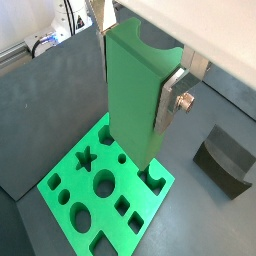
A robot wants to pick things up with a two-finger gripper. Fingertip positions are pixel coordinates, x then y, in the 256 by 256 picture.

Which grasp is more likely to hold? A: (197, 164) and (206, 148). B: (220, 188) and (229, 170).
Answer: B

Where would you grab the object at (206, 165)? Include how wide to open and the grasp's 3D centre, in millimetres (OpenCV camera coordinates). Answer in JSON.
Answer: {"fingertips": [[231, 170], [247, 206]], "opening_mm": 67, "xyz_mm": [273, 104, 371]}

